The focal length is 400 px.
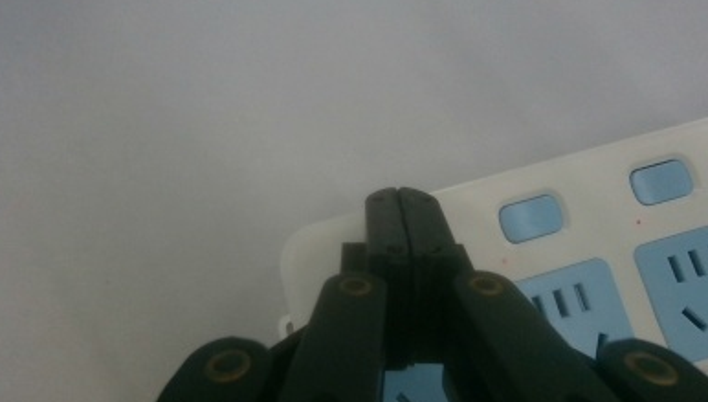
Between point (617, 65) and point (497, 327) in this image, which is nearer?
point (497, 327)

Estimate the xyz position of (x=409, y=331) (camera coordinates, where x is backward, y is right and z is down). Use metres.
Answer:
(-0.081, 0.011, 0.026)

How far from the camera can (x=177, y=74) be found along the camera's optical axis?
0.16 meters

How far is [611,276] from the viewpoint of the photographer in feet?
0.37

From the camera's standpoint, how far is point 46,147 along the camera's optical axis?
152mm

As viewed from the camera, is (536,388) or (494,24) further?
(494,24)

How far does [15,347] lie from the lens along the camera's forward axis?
0.14 meters

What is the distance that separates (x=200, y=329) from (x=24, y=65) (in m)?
0.12

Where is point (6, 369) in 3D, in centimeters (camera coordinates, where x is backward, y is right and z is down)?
(-14.0, -11.9, 5.8)

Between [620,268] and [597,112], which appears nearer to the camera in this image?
[620,268]

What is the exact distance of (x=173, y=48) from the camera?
0.16 metres

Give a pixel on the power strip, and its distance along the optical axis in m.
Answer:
(617, 250), 0.115 m

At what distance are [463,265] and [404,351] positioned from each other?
0.02 m

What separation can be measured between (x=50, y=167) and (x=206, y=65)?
7.0 centimetres

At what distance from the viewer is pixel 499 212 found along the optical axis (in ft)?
0.39

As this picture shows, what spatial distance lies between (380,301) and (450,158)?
0.313 feet

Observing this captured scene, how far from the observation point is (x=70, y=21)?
0.524 feet

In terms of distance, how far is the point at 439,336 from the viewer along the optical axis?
81mm
